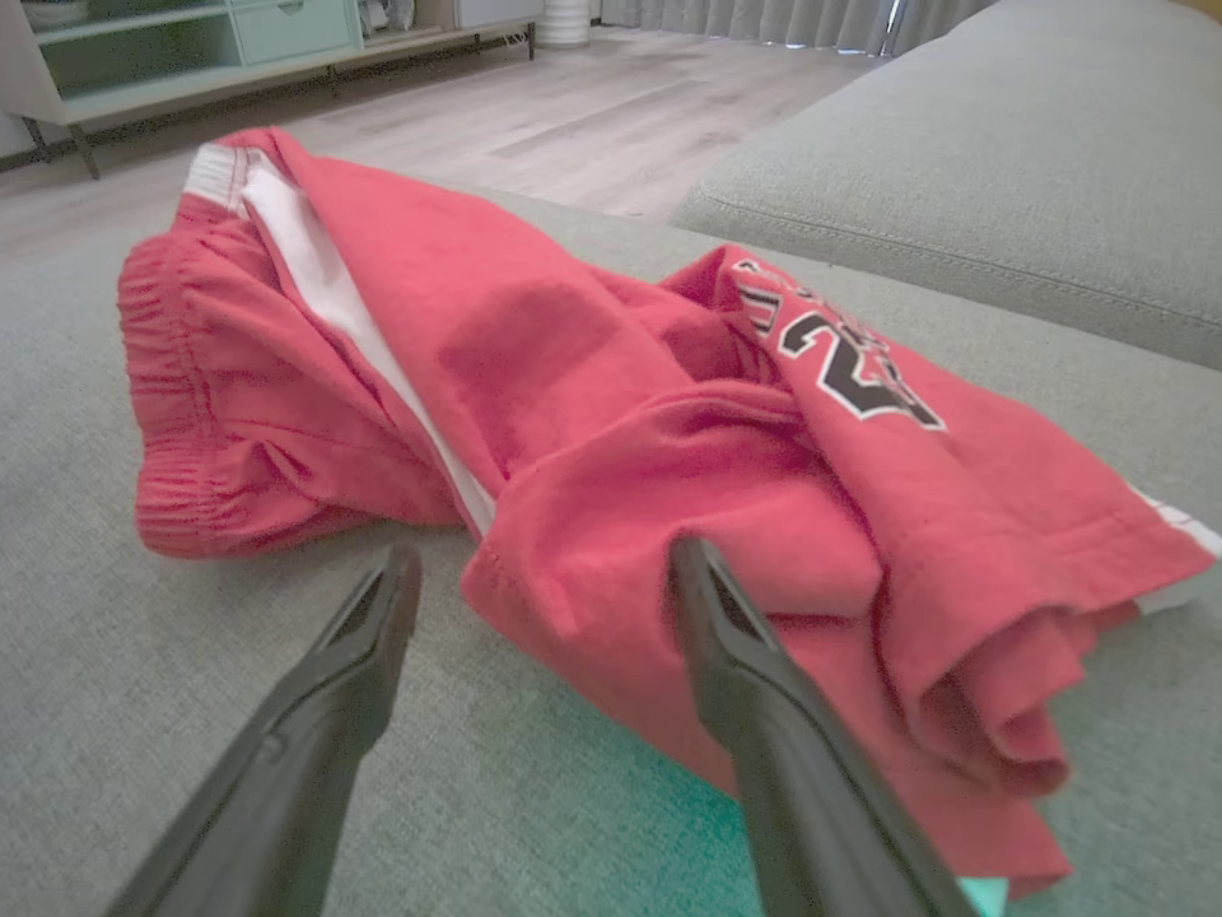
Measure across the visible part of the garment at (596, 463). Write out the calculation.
Physical size: about 20.6 cm
Edges: (125, 261), (1082, 672)
Apparent size = sqrt((1082 - 125)^2 + (672 - 261)^2) = 1042 px
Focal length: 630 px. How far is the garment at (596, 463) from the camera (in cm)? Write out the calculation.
Depth = focal length * physical size / apparent size = 630 * 20.6 / 1042 = 12.5 cm
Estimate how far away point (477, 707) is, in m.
0.138
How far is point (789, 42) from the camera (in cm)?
301.3
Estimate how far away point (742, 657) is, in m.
0.080
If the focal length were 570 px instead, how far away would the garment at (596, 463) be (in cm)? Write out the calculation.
Depth = focal length * physical size / apparent size = 570 * 20.6 / 1042 = 11.3 cm
